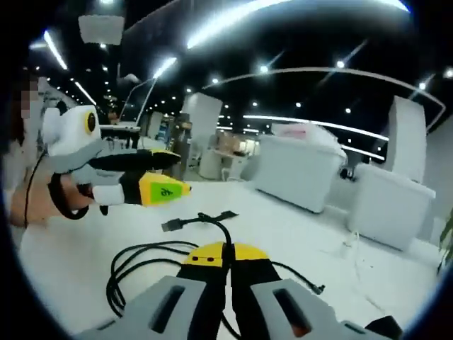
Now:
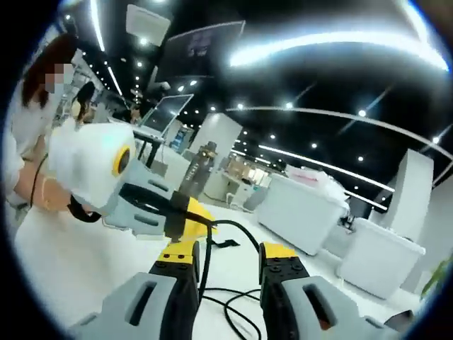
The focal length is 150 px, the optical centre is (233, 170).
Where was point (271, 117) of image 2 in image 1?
[249, 85]
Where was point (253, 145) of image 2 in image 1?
[238, 117]
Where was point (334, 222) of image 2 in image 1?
[334, 174]
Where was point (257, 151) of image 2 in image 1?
[243, 122]
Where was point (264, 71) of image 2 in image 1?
[232, 41]
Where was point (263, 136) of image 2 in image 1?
[246, 105]
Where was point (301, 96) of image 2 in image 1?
[277, 59]
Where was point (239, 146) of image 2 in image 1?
[224, 121]
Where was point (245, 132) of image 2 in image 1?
[226, 106]
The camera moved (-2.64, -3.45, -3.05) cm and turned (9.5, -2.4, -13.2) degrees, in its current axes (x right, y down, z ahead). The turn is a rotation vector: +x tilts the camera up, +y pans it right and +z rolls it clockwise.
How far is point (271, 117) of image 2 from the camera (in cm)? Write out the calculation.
Match in image 1: (249, 85)
Lens distortion: too large to triangulate
Estimated depth ≈ 419.5 cm
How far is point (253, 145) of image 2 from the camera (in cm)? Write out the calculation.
Match in image 1: (238, 117)
Lens distortion: small
With the camera's turn undone = (238, 117) rotated by (-9.5, 2.4, 13.2) degrees = (253, 146)
Shift in y = 146 - 145 = 1 px, too small to triangulate
Estimated depth ≈ 537.9 cm
